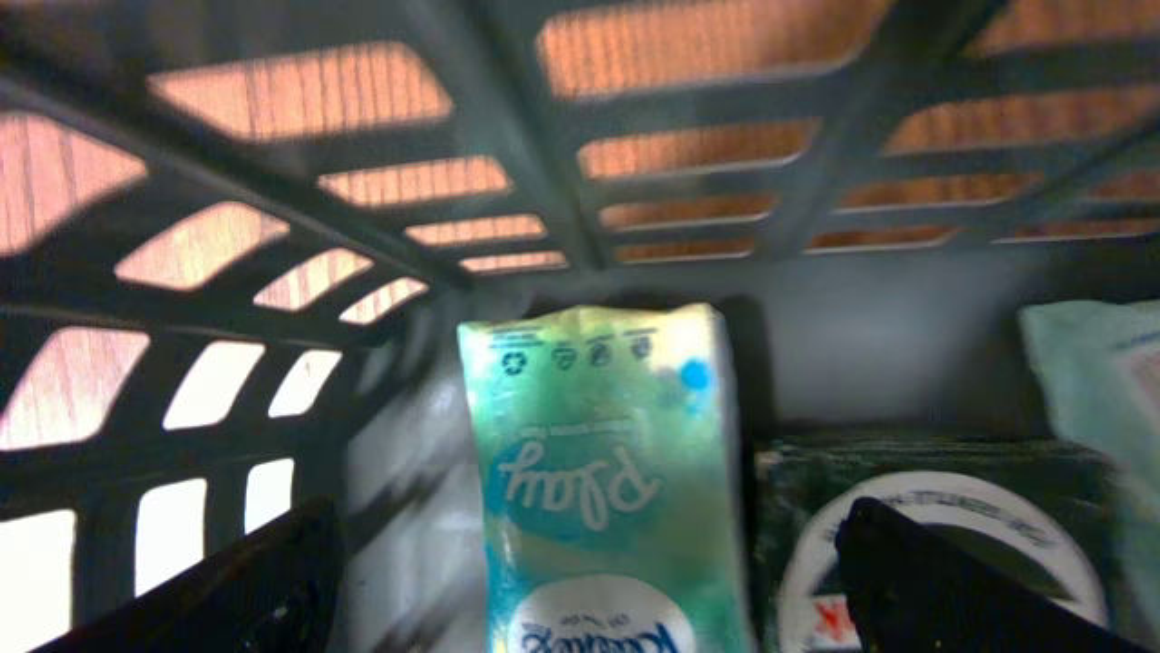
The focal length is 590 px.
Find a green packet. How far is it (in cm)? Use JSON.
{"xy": [599, 381], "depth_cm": 11.1}
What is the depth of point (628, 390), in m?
0.110
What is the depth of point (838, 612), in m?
0.110
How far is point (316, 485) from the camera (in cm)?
13.8
